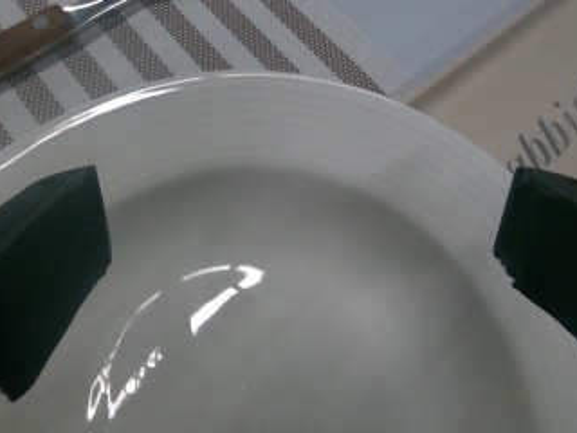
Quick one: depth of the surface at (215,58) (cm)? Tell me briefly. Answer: From the viewpoint of this photo, the surface at (215,58) is 17.1 cm away.
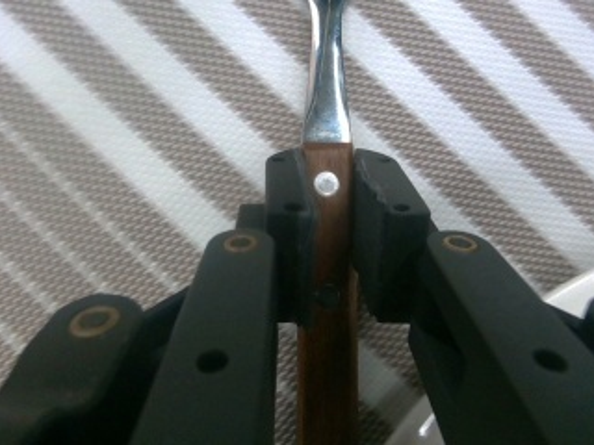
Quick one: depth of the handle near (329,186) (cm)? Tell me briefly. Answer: From the viewpoint of this photo, the handle near (329,186) is 9.8 cm away.
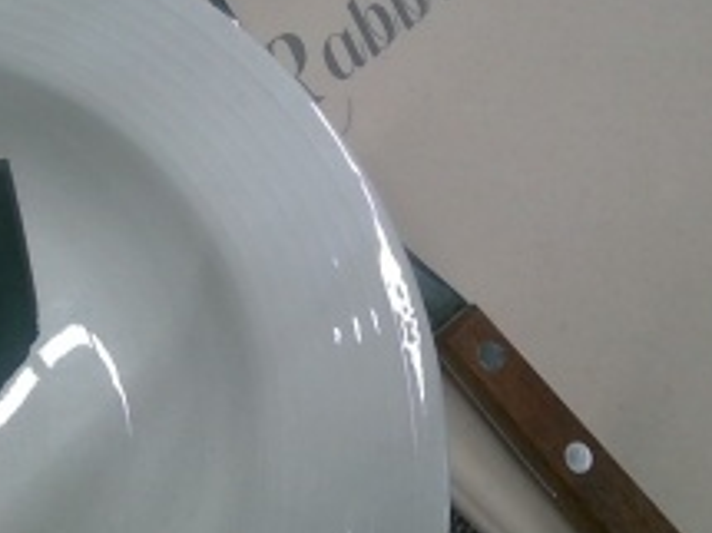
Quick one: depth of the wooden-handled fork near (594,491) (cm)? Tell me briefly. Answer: From the viewpoint of this photo, the wooden-handled fork near (594,491) is 14.8 cm away.
